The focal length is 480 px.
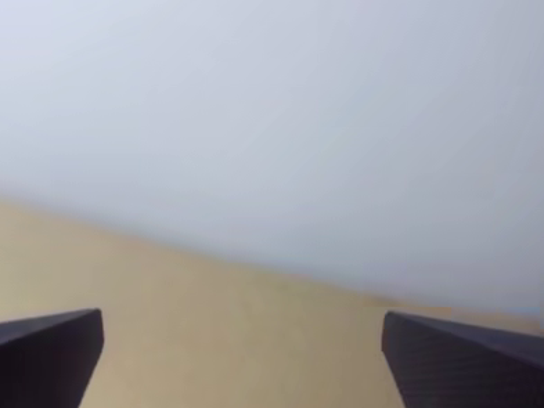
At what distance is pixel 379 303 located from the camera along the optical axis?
0.606 m

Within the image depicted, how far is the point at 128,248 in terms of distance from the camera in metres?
0.506

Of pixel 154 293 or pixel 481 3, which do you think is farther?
pixel 481 3

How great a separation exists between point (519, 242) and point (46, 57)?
2.656ft

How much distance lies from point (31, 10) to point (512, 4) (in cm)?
67.1

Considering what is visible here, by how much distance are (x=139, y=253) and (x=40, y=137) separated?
0.752 feet

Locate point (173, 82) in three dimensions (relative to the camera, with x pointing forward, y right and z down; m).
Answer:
(0.583, -0.123, -0.155)

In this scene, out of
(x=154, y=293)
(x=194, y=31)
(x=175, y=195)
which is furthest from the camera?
(x=175, y=195)

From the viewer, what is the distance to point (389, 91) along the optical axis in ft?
2.064

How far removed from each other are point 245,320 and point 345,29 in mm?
382

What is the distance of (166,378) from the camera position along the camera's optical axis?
356mm

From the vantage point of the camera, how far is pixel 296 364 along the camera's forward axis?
0.433 metres

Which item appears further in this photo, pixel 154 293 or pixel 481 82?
pixel 481 82

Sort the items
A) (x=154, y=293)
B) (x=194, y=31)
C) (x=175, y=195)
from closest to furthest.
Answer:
(x=154, y=293) → (x=194, y=31) → (x=175, y=195)

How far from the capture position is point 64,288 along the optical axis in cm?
40.4

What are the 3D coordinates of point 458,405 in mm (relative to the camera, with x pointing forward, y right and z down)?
(76, 34, 36)

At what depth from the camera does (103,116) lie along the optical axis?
0.586m

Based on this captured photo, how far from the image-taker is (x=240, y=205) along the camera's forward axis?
663 mm

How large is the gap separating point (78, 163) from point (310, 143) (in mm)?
316

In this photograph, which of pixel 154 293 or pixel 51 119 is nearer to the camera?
pixel 154 293

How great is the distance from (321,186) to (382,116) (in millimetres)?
130

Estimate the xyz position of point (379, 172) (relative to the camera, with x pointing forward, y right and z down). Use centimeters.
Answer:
(67.5, 15.6, -4.6)

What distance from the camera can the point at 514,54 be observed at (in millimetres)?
632
